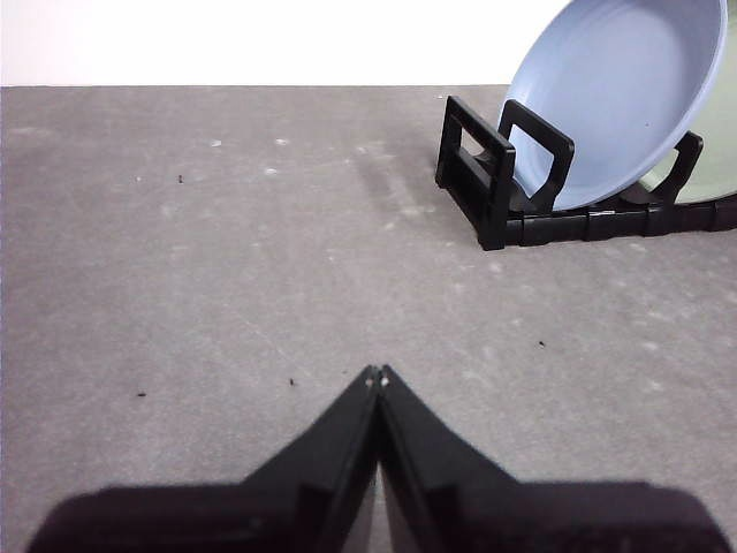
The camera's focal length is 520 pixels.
How much farther from the camera is the blue plate @ (616, 104) than the spot at (685, 323)? Roughly is fine.

7 centimeters

Which is at a greater distance from the camera, the spot at (498, 93) or the spot at (384, 334)?

The spot at (498, 93)

Which is nearer to us in this shot, the spot at (499, 45) or the spot at (636, 331)?

The spot at (636, 331)

farther from camera: the spot at (408, 17) than the spot at (686, 421)?

Yes

